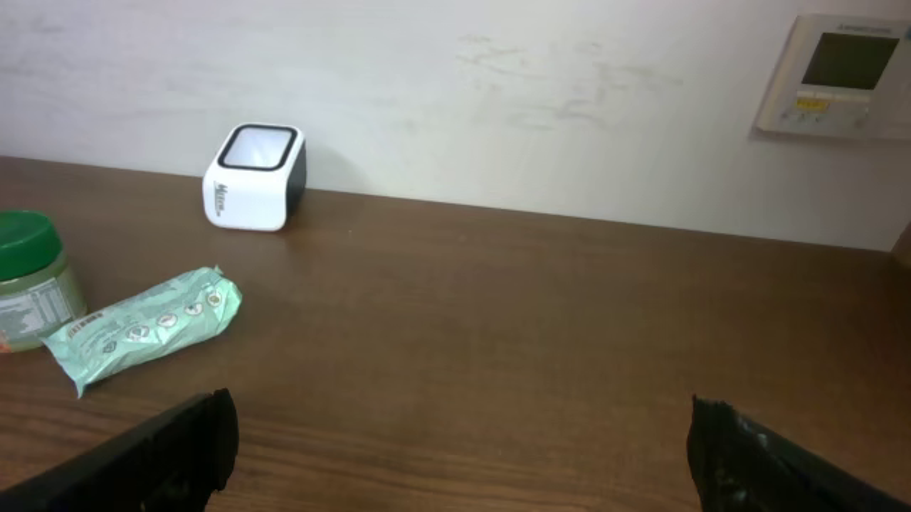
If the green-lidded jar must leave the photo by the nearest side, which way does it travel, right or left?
left
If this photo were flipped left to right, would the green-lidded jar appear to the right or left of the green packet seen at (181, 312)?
right
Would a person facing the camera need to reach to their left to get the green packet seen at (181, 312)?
no
